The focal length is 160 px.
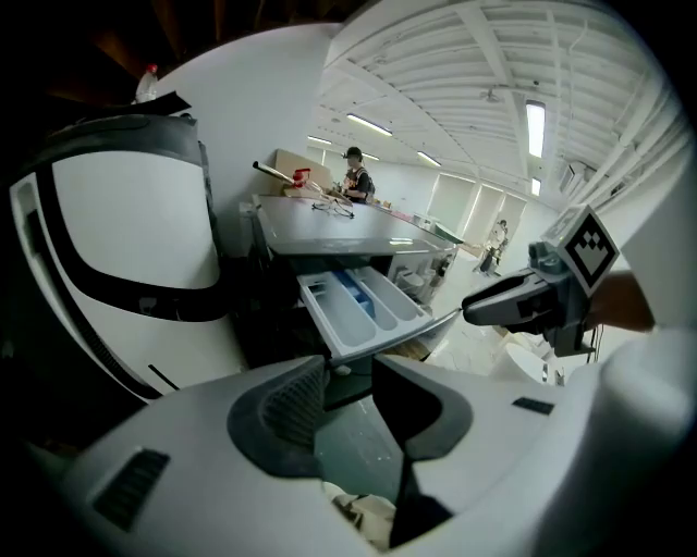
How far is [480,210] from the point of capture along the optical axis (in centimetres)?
455.2

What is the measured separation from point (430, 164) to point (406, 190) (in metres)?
1.34

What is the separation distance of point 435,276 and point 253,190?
158.5cm

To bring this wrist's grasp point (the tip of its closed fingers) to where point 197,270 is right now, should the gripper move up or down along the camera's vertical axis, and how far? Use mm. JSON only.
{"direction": "up", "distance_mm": 69}

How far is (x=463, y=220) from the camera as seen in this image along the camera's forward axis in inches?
198.23

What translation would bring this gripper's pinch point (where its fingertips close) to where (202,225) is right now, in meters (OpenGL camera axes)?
(-0.351, 0.175, -0.187)

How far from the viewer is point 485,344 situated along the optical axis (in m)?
1.71

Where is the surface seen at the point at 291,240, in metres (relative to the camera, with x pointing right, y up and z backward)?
(-0.091, 0.058, -0.247)

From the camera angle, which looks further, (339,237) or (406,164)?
(406,164)

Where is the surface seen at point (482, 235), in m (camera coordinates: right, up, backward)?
(4.648, 1.461, -4.668)

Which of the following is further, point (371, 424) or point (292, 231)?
point (371, 424)

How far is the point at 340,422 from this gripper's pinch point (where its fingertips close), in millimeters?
876

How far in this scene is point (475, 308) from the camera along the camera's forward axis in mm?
167

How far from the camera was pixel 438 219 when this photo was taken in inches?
222.83

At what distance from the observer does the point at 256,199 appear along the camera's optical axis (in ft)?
1.60

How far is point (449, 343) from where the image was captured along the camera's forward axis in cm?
166.3

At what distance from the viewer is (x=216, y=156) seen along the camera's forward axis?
89.3 cm

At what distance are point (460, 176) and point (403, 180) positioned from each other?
6.985 ft

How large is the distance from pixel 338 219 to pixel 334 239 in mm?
176

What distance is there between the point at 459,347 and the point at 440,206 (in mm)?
5668

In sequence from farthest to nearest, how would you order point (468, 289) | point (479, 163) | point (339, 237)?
point (479, 163) → point (468, 289) → point (339, 237)

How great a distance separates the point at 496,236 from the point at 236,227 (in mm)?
6495

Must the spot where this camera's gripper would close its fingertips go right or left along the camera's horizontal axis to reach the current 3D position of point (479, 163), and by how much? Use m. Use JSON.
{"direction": "right", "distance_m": 3.691}

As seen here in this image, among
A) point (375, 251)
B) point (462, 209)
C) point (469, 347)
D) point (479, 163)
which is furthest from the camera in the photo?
point (462, 209)

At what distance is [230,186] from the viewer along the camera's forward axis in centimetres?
110.7

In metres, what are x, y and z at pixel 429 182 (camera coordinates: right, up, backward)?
(3.008, 3.571, -5.254)
